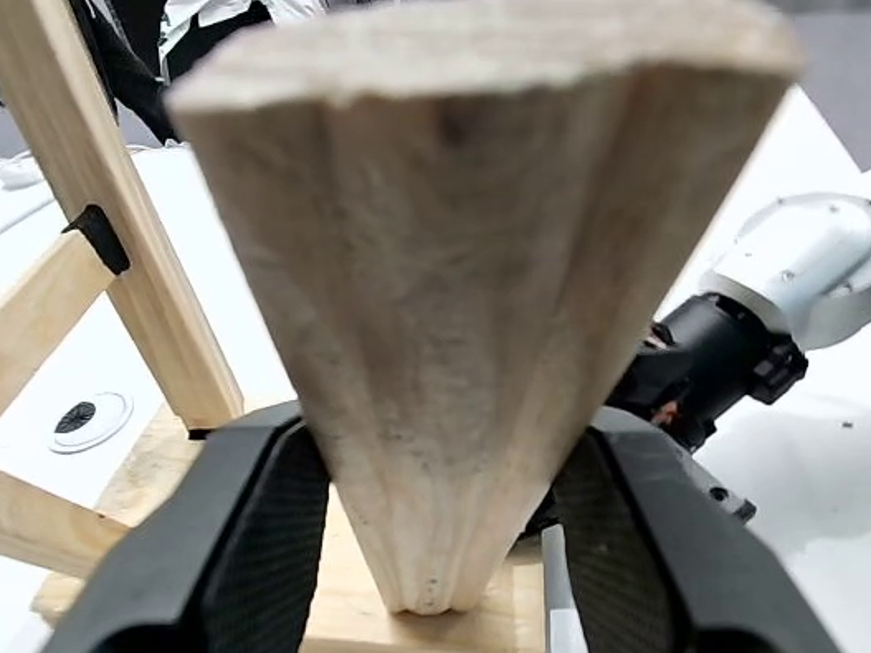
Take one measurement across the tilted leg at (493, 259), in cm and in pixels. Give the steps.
True size: about 5.1 cm
Edge pixels: (280, 354), (758, 143)
Apparent size = sqrt((758 - 280)^2 + (354 - 143)^2) = 522 px
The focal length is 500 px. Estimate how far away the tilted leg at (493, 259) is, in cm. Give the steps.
Distance = focal length * true size / apparent size = 500 * 5.1 / 522 = 4.9 cm
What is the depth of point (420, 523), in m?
0.10
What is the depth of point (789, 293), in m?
0.19
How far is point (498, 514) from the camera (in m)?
0.10
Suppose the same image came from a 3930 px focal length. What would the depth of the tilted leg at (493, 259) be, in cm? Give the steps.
Distance = focal length * true size / apparent size = 3930 * 5.1 / 522 = 38.4 cm
